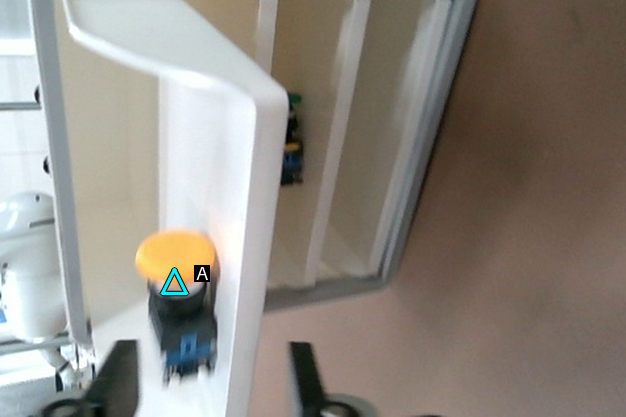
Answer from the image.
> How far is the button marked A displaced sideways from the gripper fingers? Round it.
1 inch to the left, approximately.
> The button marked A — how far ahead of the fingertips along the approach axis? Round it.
3 inches forward.
